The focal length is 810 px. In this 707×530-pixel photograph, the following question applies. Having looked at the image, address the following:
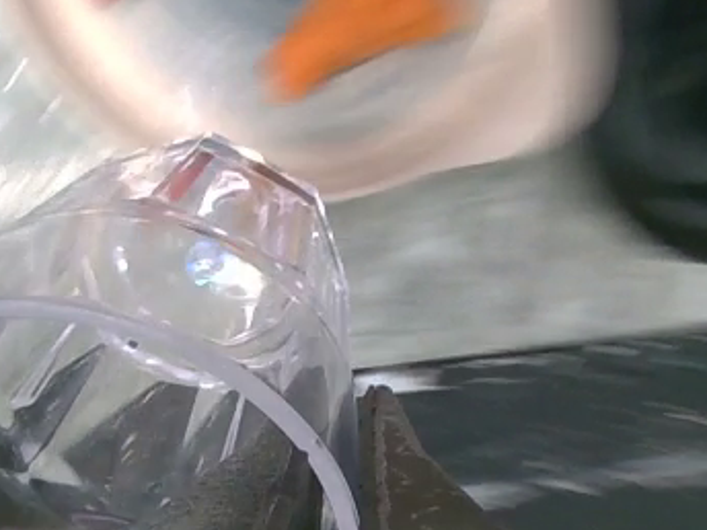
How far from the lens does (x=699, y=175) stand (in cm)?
30.1

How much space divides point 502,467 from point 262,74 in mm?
196

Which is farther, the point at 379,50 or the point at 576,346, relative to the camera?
the point at 576,346

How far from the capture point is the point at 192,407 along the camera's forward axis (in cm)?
15.9

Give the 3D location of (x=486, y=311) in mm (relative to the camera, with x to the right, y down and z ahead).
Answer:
(54, 19, 325)

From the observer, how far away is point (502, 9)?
275 millimetres

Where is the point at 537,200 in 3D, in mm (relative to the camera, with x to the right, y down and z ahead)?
(71, -25, 310)

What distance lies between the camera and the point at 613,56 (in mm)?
277

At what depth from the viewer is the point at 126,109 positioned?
27.4 cm

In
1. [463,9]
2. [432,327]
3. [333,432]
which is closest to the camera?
[333,432]

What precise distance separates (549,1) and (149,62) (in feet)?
0.44

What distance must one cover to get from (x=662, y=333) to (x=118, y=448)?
0.816ft

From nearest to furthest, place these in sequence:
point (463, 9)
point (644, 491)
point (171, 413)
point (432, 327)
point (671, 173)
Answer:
point (171, 413), point (463, 9), point (671, 173), point (432, 327), point (644, 491)

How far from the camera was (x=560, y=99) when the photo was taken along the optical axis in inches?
10.59

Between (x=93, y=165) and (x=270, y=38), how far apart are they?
0.08 metres

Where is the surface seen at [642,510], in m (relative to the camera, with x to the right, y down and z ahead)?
(0.133, 0.113, 0.361)

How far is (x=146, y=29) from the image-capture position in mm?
271

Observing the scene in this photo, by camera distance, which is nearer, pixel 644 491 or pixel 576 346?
pixel 576 346

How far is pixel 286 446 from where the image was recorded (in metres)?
0.11

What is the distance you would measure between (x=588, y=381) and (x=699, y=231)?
80 millimetres

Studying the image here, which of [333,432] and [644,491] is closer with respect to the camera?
[333,432]

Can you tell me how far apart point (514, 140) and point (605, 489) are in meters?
0.18

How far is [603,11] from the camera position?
0.882 feet
